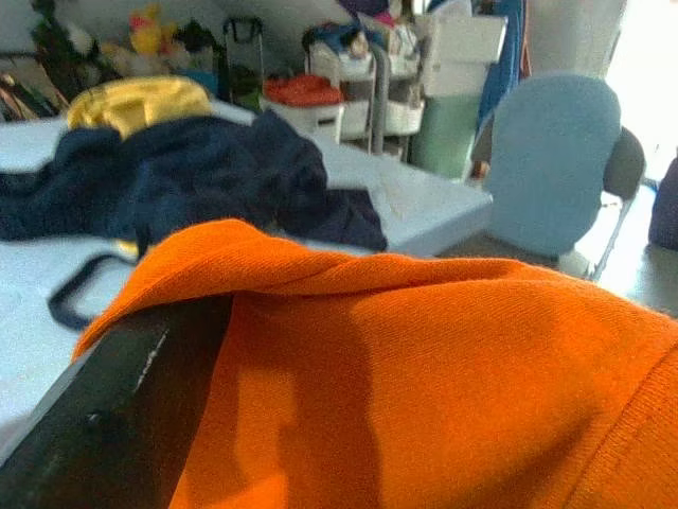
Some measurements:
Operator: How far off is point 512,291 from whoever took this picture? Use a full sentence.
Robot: In this image, the depth of point 512,291 is roughly 7.6 centimetres.
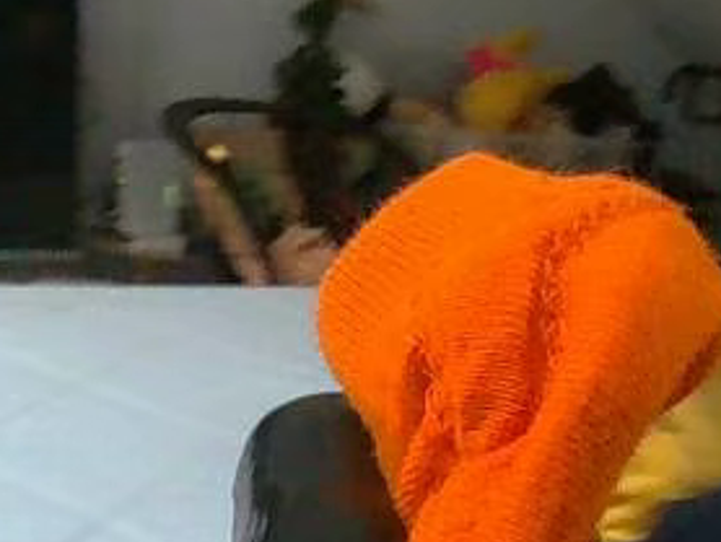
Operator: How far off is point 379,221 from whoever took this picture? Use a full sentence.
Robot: In this image, the depth of point 379,221 is roughly 8.3 centimetres.
